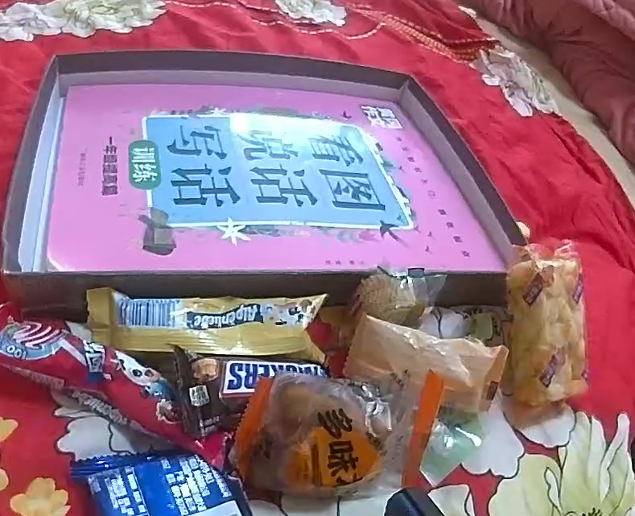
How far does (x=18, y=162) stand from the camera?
0.774ft

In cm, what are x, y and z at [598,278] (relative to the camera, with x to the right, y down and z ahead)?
(23.6, 0.5, 36.6)

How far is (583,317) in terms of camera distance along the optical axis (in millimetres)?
268

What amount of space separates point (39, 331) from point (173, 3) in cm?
41.0

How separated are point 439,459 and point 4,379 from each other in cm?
20.7

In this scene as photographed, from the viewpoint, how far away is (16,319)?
0.195 meters

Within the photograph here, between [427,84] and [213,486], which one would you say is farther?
[427,84]

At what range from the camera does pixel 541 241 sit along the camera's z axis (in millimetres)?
388

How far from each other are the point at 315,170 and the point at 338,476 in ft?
0.697

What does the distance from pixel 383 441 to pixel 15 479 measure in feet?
0.484

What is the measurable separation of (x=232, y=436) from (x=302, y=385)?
0.037 m

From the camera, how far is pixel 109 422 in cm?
18.7

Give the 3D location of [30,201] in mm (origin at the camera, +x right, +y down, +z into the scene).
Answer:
(-155, -37, 242)

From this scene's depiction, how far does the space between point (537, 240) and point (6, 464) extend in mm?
393

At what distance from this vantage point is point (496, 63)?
56.7cm

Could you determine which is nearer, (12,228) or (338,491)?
(338,491)

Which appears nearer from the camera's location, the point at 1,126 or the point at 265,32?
the point at 1,126

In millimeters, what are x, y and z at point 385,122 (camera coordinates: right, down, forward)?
(61, -115, 413)

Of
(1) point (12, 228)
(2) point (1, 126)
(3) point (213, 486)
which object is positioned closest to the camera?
(3) point (213, 486)

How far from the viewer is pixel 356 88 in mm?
425

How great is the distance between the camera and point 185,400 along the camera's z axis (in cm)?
18.5

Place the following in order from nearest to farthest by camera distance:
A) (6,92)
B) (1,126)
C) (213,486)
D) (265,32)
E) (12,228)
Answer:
(213,486) < (12,228) < (1,126) < (6,92) < (265,32)

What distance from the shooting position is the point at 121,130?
31.9 centimetres
